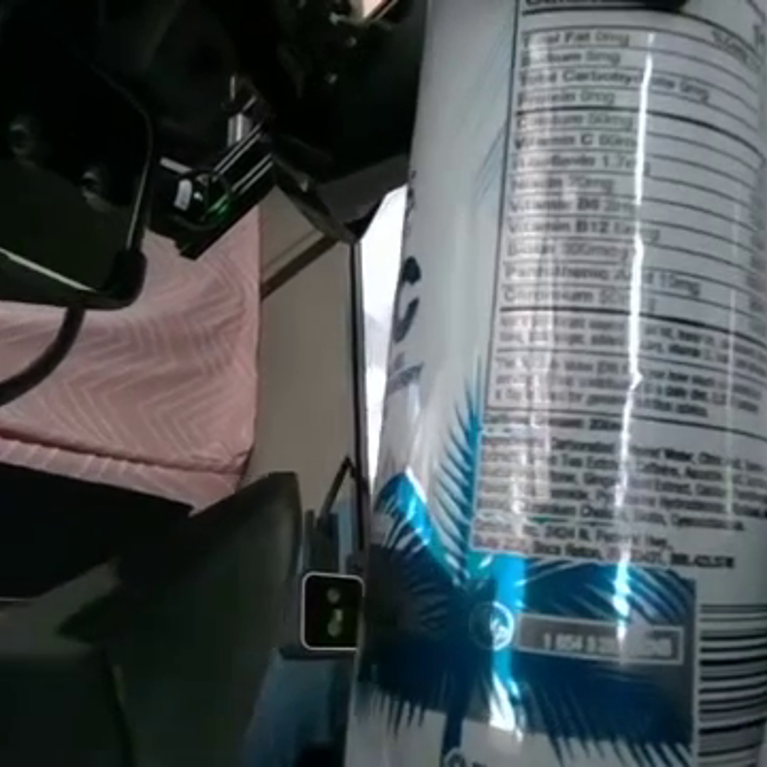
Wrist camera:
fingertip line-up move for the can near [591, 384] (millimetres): right: 4 / up: 28
